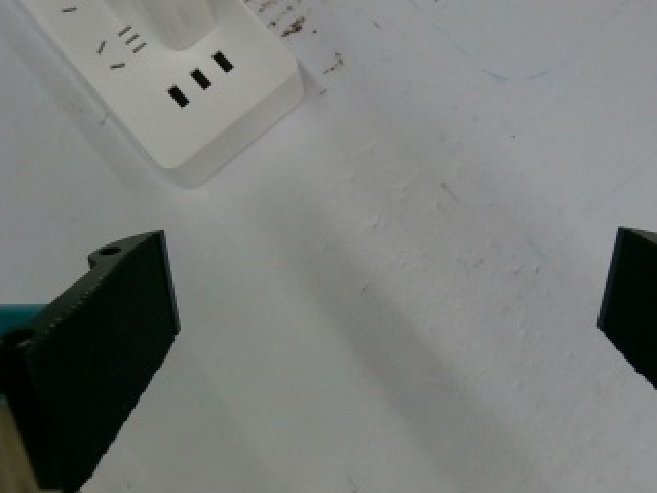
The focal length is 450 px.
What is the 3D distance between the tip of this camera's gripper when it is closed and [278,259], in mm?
129

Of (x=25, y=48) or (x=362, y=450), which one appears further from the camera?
(x=25, y=48)

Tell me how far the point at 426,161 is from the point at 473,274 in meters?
0.07

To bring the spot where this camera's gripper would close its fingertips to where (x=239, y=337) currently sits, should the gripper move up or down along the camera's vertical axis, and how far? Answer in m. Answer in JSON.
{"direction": "down", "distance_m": 0.040}

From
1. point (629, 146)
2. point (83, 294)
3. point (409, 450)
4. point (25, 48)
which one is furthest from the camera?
point (25, 48)

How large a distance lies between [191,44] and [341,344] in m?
0.17

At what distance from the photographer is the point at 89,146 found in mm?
249

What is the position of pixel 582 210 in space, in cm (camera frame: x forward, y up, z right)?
(23.3, 1.9, 13.5)

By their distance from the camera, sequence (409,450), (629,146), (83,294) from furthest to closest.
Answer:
(629,146) > (409,450) > (83,294)

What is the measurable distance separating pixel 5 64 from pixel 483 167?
0.906ft

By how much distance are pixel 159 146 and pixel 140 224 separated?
4.8 cm

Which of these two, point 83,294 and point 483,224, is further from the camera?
point 483,224

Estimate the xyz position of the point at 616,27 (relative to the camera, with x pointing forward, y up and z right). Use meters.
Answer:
(0.250, 0.126, 0.166)

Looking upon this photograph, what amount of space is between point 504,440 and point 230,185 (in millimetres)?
190

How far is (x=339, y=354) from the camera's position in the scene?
0.23 meters

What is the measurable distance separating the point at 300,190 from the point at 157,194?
0.255 ft

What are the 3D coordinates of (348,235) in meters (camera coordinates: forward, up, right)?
(0.236, 0.006, 0.010)

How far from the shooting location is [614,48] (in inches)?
9.74

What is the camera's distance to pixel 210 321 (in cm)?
23.1

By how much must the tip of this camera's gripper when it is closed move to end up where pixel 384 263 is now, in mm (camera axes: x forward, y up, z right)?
(120, -3, 17)

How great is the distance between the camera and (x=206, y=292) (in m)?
0.23

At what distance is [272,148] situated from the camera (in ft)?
0.81

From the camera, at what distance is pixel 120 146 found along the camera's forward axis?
249 millimetres

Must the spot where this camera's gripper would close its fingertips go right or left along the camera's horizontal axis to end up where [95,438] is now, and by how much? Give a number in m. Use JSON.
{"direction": "left", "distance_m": 0.049}

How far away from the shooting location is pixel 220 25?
227 millimetres

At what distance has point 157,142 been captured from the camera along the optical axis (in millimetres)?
217
